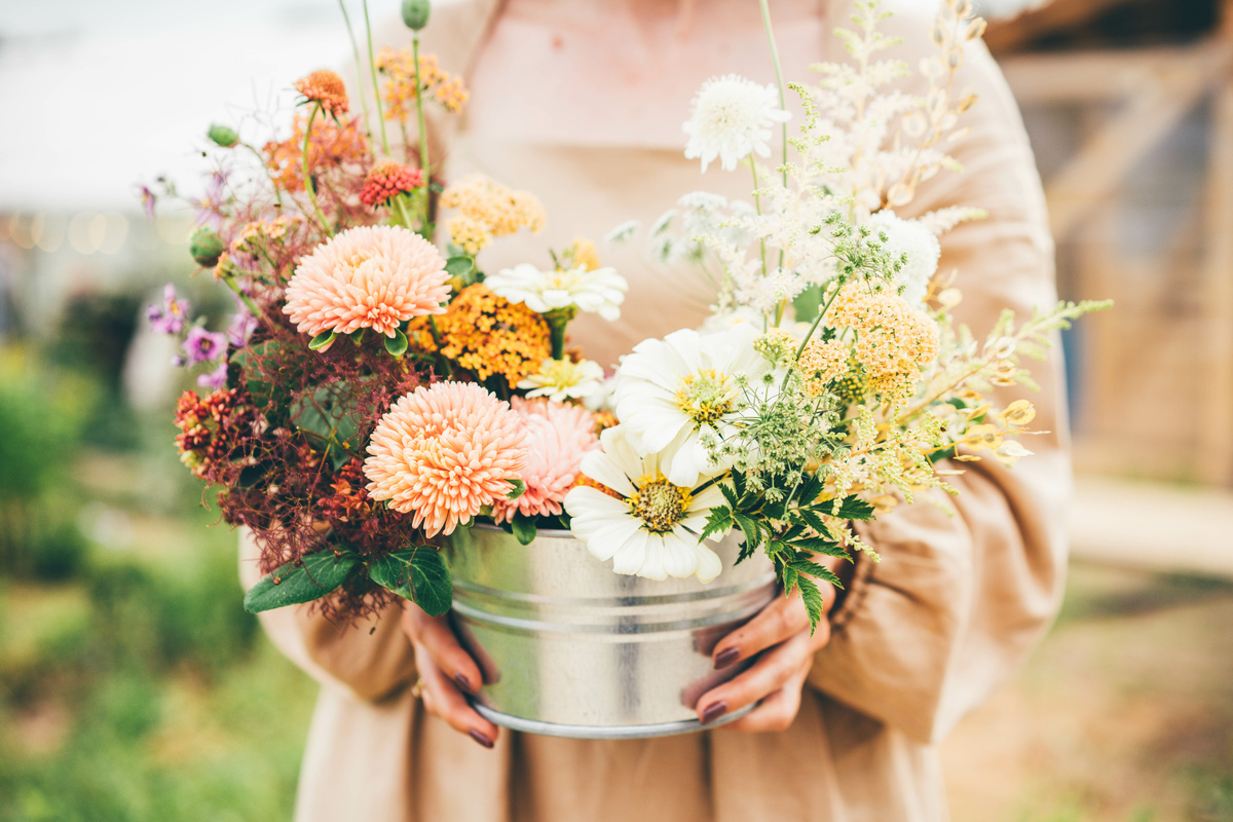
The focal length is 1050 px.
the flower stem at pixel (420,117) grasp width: 3mm
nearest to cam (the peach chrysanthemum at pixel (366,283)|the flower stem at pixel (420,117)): the peach chrysanthemum
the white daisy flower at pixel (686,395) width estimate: 88mm
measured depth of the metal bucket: 635mm
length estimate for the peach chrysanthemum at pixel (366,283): 89mm
